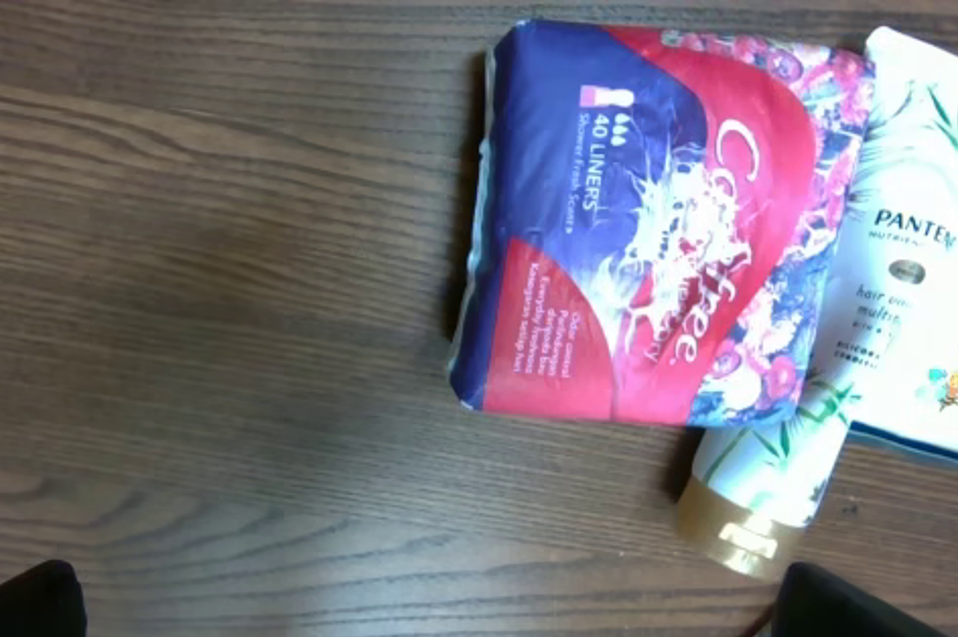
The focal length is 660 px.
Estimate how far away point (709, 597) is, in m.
0.322
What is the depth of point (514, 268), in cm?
22.1
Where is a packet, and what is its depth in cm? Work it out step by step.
Position in the image: (672, 143)
Endpoints: (477, 206), (834, 250)
Size in pixels = sqrt((834 - 477)^2 + (250 - 206)^2) = 360 px
True size: about 12.0 cm
Distance = focal length * true size / size in pixels = 660 * 12.0 / 360 = 22.0 cm
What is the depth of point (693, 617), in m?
0.325
